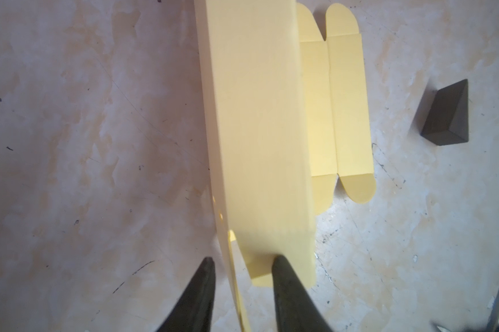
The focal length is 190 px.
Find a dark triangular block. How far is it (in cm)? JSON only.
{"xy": [445, 130], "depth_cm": 20.5}
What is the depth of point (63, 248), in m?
0.19
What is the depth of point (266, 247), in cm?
8.9
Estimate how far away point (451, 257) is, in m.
0.22
